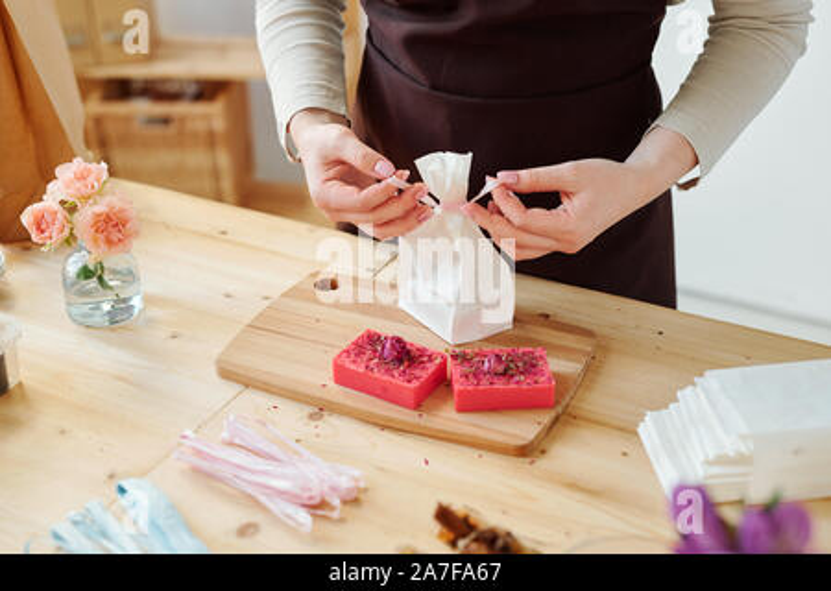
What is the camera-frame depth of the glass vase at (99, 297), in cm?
122.9
